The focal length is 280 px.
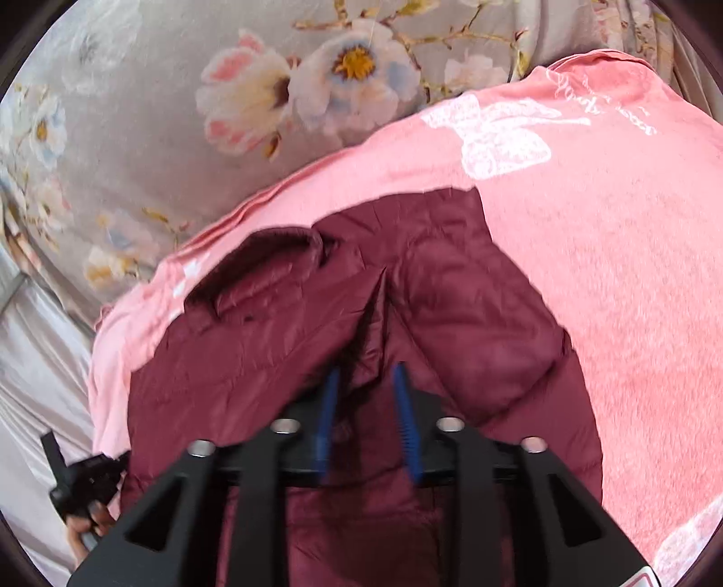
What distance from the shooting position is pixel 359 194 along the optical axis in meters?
0.333

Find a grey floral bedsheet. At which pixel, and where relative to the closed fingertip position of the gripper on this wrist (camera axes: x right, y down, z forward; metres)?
[158, 135], offset (-0.346, -0.316, 0.183)

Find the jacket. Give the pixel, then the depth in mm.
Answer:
(452, 293), 140 mm

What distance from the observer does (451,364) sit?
0.407 feet

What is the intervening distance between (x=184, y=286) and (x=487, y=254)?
1.797 ft

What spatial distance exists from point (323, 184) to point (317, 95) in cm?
15.9

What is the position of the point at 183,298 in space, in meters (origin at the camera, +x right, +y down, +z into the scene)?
(-0.350, -0.007, 0.465)

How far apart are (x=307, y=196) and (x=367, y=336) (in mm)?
301

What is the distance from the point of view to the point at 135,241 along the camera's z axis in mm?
482

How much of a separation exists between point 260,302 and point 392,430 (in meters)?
0.226

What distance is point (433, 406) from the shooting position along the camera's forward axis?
0.090 metres

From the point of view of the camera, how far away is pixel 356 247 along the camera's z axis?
232 millimetres

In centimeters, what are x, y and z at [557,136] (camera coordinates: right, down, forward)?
(23.1, -19.7, 22.8)

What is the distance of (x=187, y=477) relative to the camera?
5.1cm

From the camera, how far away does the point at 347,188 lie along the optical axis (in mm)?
349

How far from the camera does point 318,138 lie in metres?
0.424

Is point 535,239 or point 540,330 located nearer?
point 540,330

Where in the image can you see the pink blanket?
[610,271]

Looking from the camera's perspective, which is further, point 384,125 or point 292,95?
point 384,125

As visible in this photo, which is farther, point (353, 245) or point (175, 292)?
point (175, 292)
